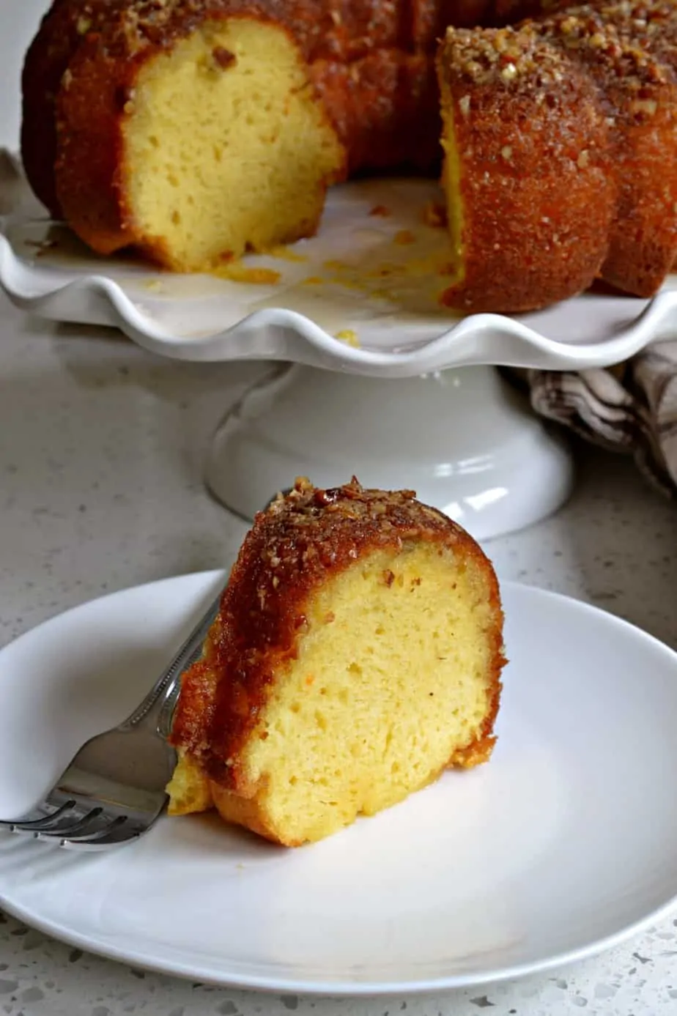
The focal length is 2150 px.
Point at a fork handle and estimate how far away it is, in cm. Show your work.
Location: (171, 680)
Edges: (144, 726), (222, 590)
Apparent span = sqrt((222 - 144)^2 + (726 - 590)^2) = 157 px
Real span ≈ 4.7 cm
Depth = focal length * real span / apparent span = 2150 * 4.7 / 157 = 64.4 cm
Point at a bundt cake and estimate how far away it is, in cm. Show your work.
Location: (338, 666)
Edges: (228, 821), (445, 516)
Apparent span = sqrt((445 - 228)^2 + (821 - 516)^2) = 374 px
Real span ≈ 10.6 cm
Depth = focal length * real span / apparent span = 2150 * 10.6 / 374 = 60.9 cm
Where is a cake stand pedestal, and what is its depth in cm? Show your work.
Location: (394, 443)
Edges: (217, 428), (571, 461)
Apparent span = sqrt((571 - 217)^2 + (461 - 428)^2) = 356 px
Real span ≈ 13.1 cm
Depth = focal length * real span / apparent span = 2150 * 13.1 / 356 = 79.1 cm
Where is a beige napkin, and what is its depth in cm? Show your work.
Location: (620, 409)
Edges: (522, 372), (675, 431)
Apparent span = sqrt((675 - 522)^2 + (431 - 372)^2) = 164 px
Real span ≈ 6.1 cm
Depth = focal length * real span / apparent span = 2150 * 6.1 / 164 = 80.0 cm
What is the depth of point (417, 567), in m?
0.618
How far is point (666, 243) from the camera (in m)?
0.731
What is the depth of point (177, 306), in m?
0.729
